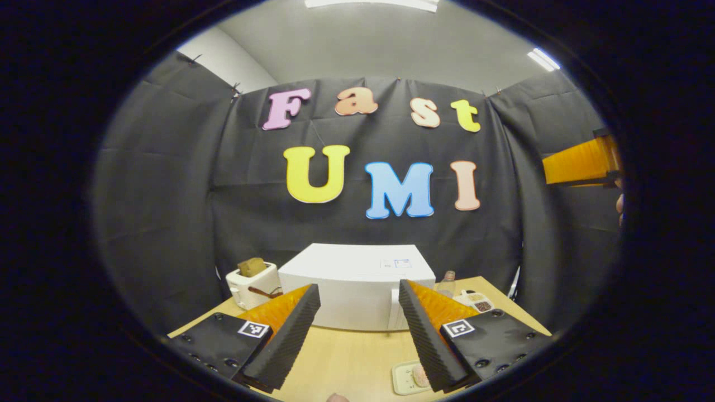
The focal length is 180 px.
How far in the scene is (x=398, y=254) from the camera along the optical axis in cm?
56.6

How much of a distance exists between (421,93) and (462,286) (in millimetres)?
1368

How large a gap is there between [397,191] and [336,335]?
791 mm

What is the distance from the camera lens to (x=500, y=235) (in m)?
0.834

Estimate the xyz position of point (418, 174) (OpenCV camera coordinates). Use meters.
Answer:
(0.329, -0.183, 0.920)

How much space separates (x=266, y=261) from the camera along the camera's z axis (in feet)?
2.790

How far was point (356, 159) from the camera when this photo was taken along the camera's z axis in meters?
0.931

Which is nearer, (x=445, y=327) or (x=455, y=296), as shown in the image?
(x=445, y=327)

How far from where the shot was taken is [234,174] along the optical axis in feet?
2.726

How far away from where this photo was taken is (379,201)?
91.6 centimetres

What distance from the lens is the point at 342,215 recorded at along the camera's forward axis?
909 mm

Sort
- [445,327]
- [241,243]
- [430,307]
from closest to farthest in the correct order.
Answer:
[445,327], [430,307], [241,243]

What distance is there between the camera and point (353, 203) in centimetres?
91.4

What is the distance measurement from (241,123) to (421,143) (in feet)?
3.853

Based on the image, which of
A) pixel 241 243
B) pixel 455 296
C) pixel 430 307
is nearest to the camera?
pixel 430 307

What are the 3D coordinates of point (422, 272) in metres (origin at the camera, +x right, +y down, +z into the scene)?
(0.171, 0.206, 0.420)

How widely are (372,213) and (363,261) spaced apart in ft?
1.375

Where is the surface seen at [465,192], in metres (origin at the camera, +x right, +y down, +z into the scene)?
(0.617, -0.073, 0.890)

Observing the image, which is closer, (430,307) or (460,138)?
(430,307)

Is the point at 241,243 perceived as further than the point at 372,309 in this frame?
Yes

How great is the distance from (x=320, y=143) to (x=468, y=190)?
2.950 ft

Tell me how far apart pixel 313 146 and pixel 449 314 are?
3.275 ft

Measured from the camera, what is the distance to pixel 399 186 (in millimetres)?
918
